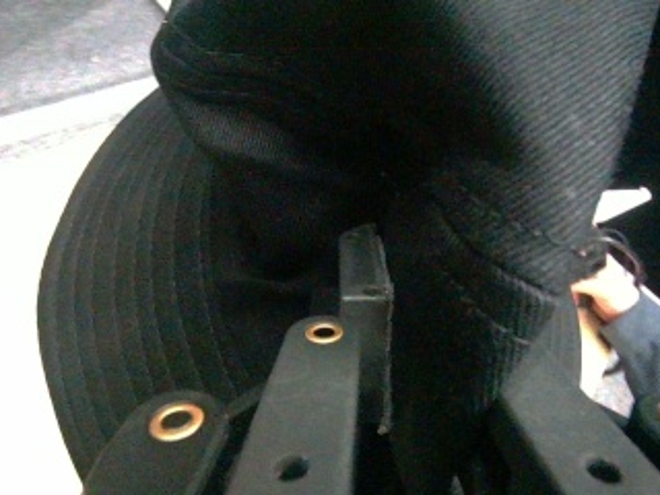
(1) Determine whether point [11, 147] is positioned farther from the camera than point [23, 357]. True or false?
Solution: True.
(2) Q: distance between point [324, 374] and point [11, 147] (centimeters)?
Solution: 135.6cm.
(3) Guess how far point [333, 467] is from the lens. (in centimeters)
Solution: 5.1cm.
(4) Looking at this photo, what's the depth of point [7, 234] (centimeters)?
Solution: 42.4cm.
(5) From where the camera is, is point [324, 374] the more distant one compared to point [3, 79]? True or false?
Solution: False.
(6) Would you say point [42, 141] sits under 200cm away from the camera? True or false?
Solution: True.
